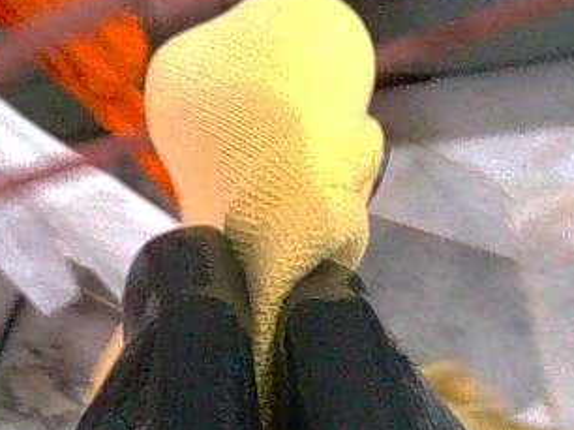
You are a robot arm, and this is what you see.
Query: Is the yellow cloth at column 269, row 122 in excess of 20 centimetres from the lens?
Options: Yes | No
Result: No
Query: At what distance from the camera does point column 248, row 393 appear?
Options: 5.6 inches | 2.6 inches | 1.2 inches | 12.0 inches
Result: 2.6 inches
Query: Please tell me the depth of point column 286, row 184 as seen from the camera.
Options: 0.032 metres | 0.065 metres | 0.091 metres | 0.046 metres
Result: 0.091 metres
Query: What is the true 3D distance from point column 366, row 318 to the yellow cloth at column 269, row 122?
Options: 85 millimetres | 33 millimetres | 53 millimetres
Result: 33 millimetres
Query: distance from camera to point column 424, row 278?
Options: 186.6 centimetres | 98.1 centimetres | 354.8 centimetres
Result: 98.1 centimetres
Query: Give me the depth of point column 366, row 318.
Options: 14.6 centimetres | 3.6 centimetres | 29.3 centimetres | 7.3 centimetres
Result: 7.3 centimetres
